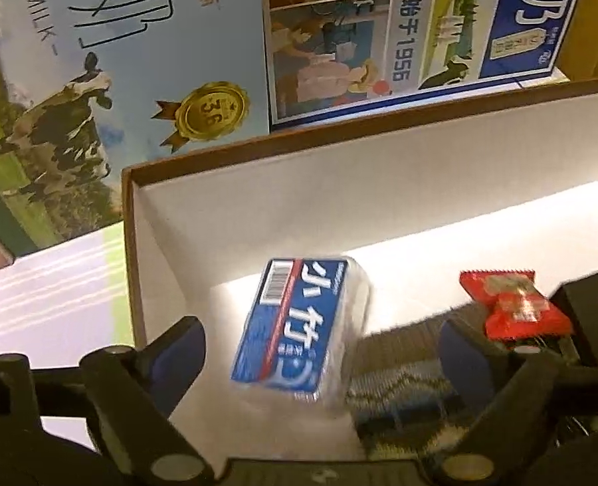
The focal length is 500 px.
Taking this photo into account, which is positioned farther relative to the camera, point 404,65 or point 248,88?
point 404,65

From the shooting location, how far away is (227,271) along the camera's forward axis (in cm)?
29.3

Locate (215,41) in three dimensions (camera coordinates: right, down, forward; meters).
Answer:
(-0.046, -0.107, 0.247)

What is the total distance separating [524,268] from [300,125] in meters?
0.20

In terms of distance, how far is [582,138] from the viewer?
277 millimetres

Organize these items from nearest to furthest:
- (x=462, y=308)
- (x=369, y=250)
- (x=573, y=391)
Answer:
1. (x=573, y=391)
2. (x=462, y=308)
3. (x=369, y=250)

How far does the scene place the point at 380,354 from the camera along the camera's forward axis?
0.836 ft

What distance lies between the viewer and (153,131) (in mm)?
279

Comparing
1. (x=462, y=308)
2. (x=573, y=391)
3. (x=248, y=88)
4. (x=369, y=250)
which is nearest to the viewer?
(x=573, y=391)

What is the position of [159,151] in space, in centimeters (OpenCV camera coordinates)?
(-8.7, -5.5, 29.5)

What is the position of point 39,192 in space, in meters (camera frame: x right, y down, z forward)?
(-0.161, -0.029, 0.276)

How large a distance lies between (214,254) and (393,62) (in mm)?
199

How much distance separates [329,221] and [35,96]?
0.17 meters

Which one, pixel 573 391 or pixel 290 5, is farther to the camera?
pixel 290 5

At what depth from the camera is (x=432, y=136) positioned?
0.24m

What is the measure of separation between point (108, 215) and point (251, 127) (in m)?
0.12

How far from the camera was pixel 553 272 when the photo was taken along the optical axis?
303 mm

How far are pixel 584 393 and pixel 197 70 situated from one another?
0.24 m

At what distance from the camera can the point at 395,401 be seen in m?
0.24

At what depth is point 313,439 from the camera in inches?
9.94

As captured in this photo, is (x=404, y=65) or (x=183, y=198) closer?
(x=183, y=198)

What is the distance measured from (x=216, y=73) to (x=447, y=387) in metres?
0.21

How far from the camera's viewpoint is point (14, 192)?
265 mm
